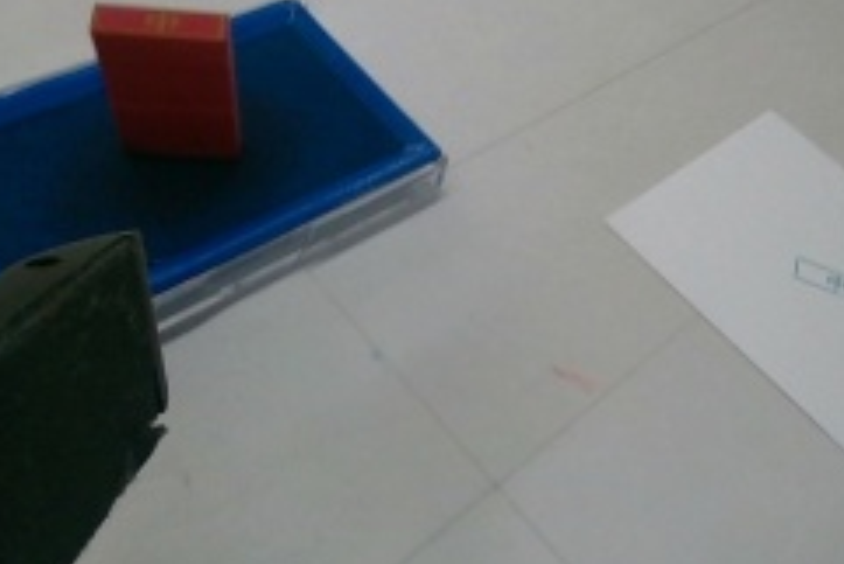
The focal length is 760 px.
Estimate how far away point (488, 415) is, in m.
0.212
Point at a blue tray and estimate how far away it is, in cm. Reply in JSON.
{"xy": [22, 176], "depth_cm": 20.7}
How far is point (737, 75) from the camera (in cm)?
31.3
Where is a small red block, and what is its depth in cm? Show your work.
Pixel: (166, 54)
Opposite edges: (106, 80), (236, 80)
Apparent size = 236 − 106 = 130 px
Actual size ≈ 3.3 cm
Distance from the camera = focal length × actual size ÷ apparent size = 760 × 3.3 ÷ 130 = 19.3 cm
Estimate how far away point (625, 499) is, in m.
0.207
